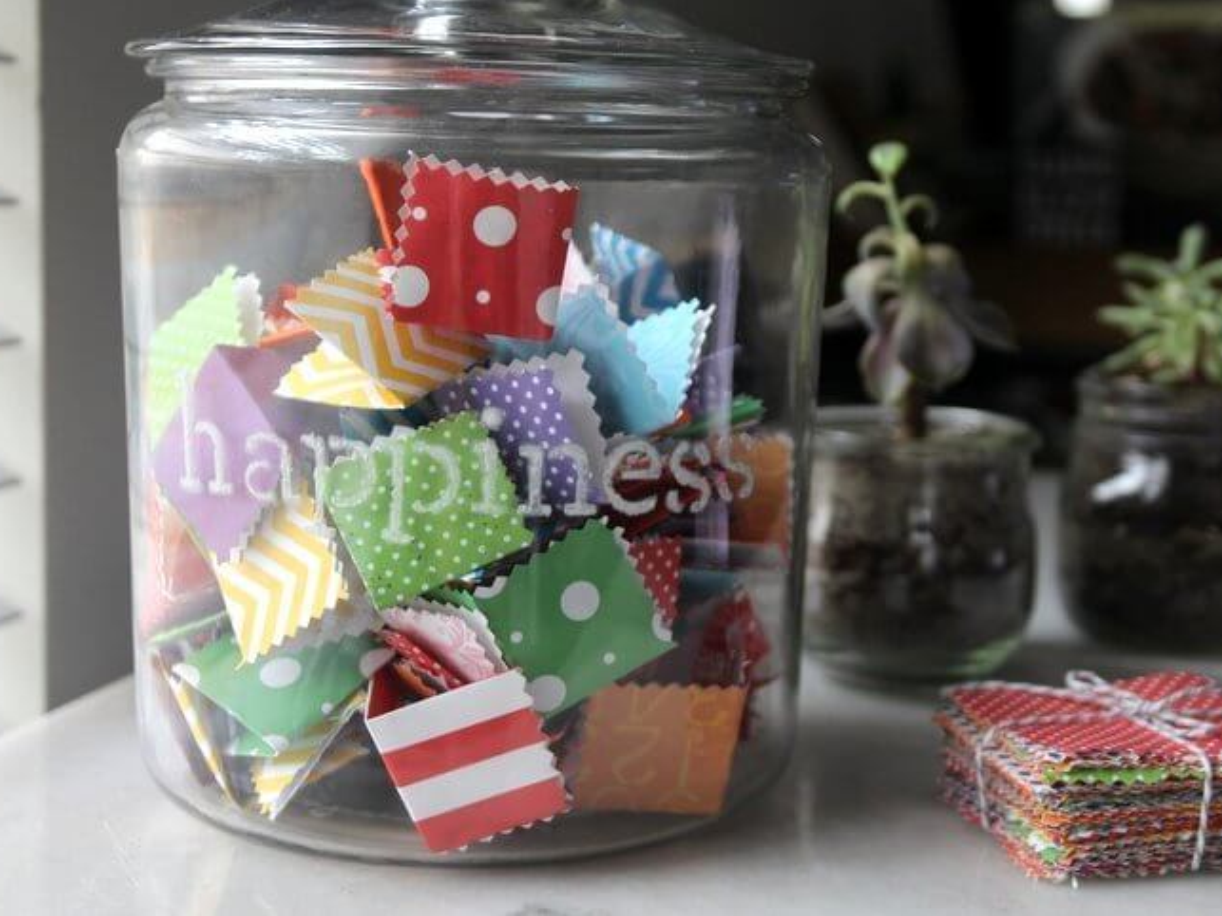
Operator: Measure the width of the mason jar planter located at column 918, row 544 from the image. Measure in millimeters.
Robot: 69 millimeters
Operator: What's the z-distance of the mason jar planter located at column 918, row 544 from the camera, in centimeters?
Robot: 80.0 centimeters
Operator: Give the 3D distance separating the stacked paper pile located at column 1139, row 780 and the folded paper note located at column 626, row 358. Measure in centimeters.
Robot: 16.1 centimeters
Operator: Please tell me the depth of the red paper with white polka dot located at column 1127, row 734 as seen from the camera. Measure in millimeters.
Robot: 664 millimeters
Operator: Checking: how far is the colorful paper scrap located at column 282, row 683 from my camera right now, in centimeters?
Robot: 62.6 centimeters
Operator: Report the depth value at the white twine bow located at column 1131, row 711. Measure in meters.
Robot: 0.688 meters
